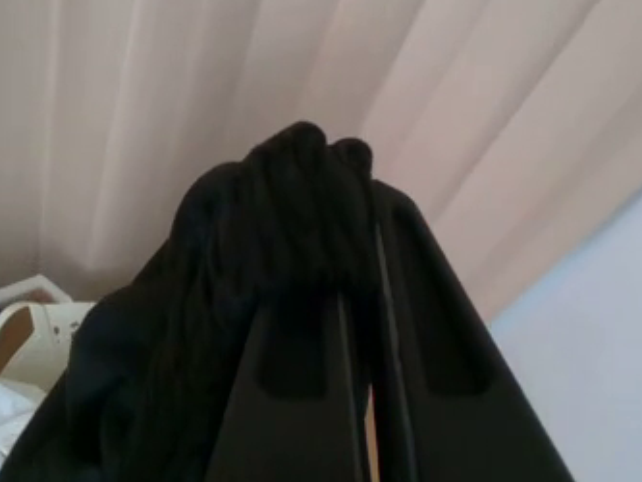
<question>Compute the norm of the vector from pixel <542, 68> to pixel <629, 164>. In metres, please.</question>
<answer>0.216</answer>
<question>Find the distance between pixel <41, 290> and the camera. In metres, please.</question>
<answer>1.350</answer>
<question>Going by depth from the camera, is pixel <631, 380> the nearer one relative to pixel <81, 132>? (yes/no)</question>
<answer>yes</answer>
